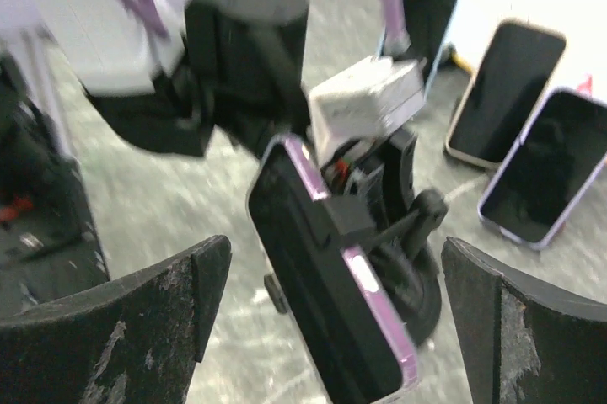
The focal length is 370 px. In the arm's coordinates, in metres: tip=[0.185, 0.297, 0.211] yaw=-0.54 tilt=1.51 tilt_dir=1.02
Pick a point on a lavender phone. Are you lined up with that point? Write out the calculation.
Lavender phone: at (354, 334)
Spot straight below the gripper: (332, 283)
Offset right in the picture ≈ 0.011 m
Offset up in the picture ≈ -0.022 m
Picture right, in the arm's axes = (cos(yaw), sin(yaw)) = (cos(-0.54), sin(-0.54)) = (0.858, -0.514)
Picture up, in the arm's axes = (-sin(yaw), cos(yaw)) = (0.514, 0.858)
Move = offset right × picture right + offset up × picture up = 0.011 × (0.858, -0.514) + (-0.022) × (0.514, 0.858) = (-0.002, -0.025) m
Goal = tip + move = (0.185, 0.297) + (-0.002, -0.025) = (0.183, 0.272) m
Distance to move = √((-0.002)² + (-0.025)²) = 0.025 m
Lined up (within 0.02 m)? 0.025 ≥ 0.02, so no
